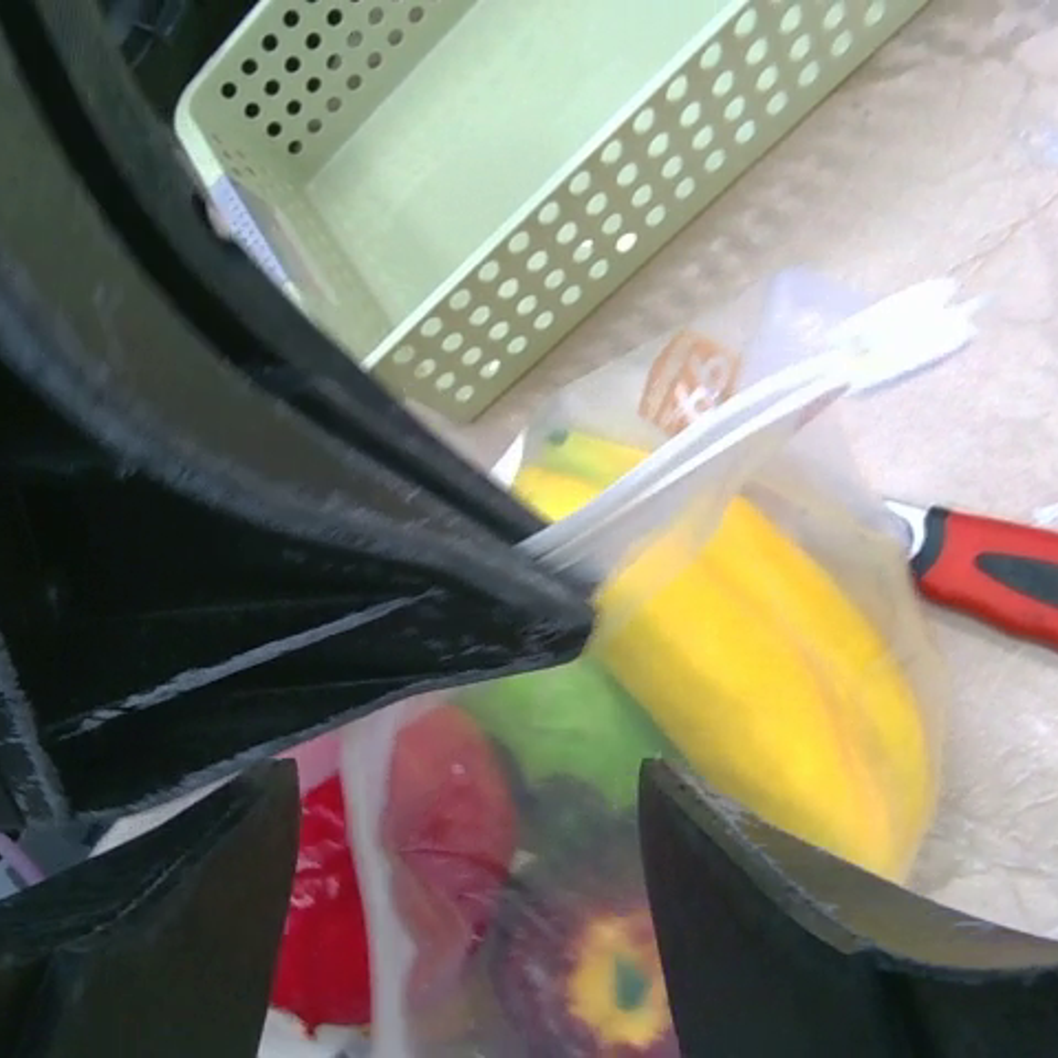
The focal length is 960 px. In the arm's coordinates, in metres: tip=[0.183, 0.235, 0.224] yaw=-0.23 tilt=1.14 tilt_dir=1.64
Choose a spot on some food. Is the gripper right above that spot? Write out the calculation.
Food: at (519, 704)
Where the gripper would land: (460, 776)
Gap right in the image ≈ -0.015 m, after correcting for the viewing angle (in raw pixels, the point is right of the landing spot)
Gap up in the image ≈ 0.018 m
Image right, in the arm's axes = (cos(yaw), sin(yaw)) = (cos(-0.23), sin(-0.23)) = (0.974, -0.228)
Image up, in the arm's axes = (-sin(yaw), cos(yaw)) = (0.228, 0.974)
Move = gap right × image right + gap up × image up = -0.015 × (0.974, -0.228) + 0.018 × (0.228, 0.974) = (-0.011, 0.021) m
New position = tip + move = (0.183, 0.235) + (-0.011, 0.021) = (0.172, 0.256) m
Distance to move = √((-0.011)² + 0.021²) = 0.024 m
Lined up (within 0.02 m)? 0.024 ≥ 0.02, so no
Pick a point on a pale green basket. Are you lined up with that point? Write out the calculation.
Pale green basket: at (461, 153)
Where the gripper would land: (460, 776)
Gap right in the image ≈ -0.126 m
Gap up in the image ≈ 0.314 m
Image right, in the arm's axes = (cos(yaw), sin(yaw)) = (cos(-0.23), sin(-0.23)) = (0.974, -0.228)
Image up, in the arm's axes = (-sin(yaw), cos(yaw)) = (0.228, 0.974)
Move = gap right × image right + gap up × image up = -0.126 × (0.974, -0.228) + 0.314 × (0.228, 0.974) = (-0.051, 0.335) m
New position = tip + move = (0.183, 0.235) + (-0.051, 0.335) = (0.132, 0.570) m
Distance to move = √((-0.051)² + 0.335²) = 0.339 m
Lined up (within 0.02 m)? 0.339 ≥ 0.02, so no
